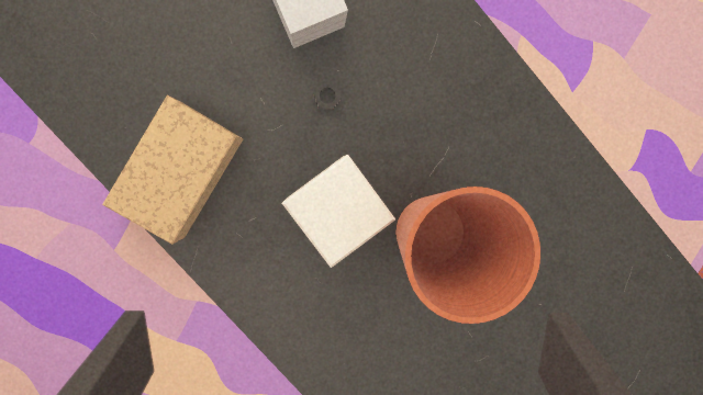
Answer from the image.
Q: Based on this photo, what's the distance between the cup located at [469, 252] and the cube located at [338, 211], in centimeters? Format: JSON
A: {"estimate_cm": 9.5}
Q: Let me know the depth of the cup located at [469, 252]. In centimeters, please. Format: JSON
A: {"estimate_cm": 32.3}
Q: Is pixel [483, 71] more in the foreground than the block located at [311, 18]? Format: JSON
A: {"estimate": false}
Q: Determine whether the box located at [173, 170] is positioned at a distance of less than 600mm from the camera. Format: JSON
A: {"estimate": true}
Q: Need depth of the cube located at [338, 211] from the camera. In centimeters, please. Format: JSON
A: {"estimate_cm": 28.9}
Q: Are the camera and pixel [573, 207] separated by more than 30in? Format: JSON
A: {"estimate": false}
